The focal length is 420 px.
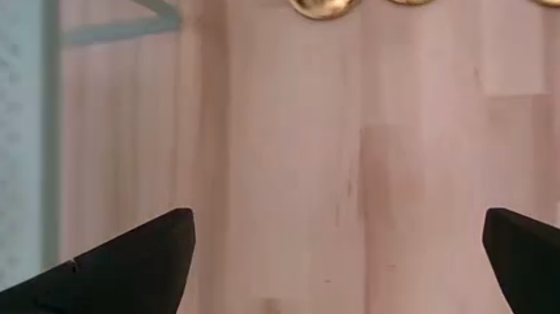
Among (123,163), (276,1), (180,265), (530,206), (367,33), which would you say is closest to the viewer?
(180,265)

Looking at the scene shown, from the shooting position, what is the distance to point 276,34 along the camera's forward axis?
355 mm

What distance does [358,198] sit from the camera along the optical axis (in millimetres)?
326

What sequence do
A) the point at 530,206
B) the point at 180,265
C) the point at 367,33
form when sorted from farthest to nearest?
the point at 367,33, the point at 530,206, the point at 180,265

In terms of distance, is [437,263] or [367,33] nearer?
[437,263]

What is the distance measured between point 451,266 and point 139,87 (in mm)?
303

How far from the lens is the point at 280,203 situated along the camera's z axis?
34.4 cm

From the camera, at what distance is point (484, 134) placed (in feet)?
1.00

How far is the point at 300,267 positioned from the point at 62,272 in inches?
10.92

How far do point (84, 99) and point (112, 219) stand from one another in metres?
0.12

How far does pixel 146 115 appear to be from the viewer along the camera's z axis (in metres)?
0.38

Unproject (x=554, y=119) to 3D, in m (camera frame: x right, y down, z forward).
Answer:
(0.198, -0.027, 0.291)

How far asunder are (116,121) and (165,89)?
0.06m

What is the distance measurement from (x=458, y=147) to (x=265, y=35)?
18.1 cm

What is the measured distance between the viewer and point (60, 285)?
6.7cm

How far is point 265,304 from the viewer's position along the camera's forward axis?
341 millimetres

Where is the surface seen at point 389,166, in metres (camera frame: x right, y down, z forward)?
(0.085, 0.007, 0.322)

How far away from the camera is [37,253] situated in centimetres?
22.1

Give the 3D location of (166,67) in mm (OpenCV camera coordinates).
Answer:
(-100, -80, 382)

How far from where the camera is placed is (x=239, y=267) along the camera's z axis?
349 millimetres

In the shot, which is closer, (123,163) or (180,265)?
(180,265)

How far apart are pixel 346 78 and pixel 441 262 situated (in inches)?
6.25
